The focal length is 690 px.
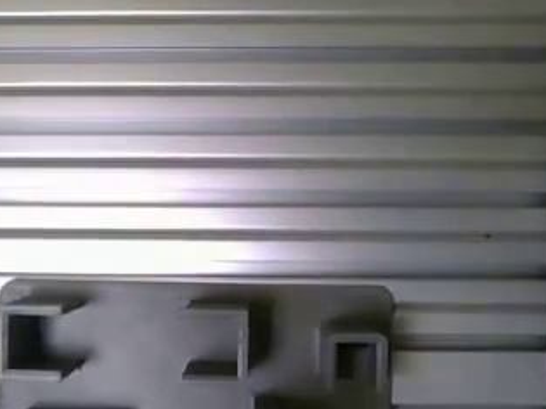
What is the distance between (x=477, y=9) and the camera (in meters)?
0.384

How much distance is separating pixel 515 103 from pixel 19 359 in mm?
298

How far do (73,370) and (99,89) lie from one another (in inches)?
6.08

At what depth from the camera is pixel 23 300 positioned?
0.350m

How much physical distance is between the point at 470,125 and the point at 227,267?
0.504ft

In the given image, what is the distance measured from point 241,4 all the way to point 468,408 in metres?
0.257

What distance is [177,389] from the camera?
0.368 m

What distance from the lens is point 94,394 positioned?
36.7 cm

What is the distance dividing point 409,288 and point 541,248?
0.246 ft

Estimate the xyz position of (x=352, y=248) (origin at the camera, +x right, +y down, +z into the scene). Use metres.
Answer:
(0.043, 0.025, 0.380)

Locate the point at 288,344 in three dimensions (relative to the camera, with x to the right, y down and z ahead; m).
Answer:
(0.008, 0.077, 0.371)

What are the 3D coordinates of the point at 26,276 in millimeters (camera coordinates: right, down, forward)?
(-139, 41, 378)

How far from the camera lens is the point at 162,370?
1.208ft

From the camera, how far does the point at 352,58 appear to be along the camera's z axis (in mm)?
383

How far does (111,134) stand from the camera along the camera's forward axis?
1.251ft

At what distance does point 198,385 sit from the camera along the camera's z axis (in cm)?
36.8

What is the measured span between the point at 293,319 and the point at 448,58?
0.165 m

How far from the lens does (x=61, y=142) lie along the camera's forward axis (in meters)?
0.381
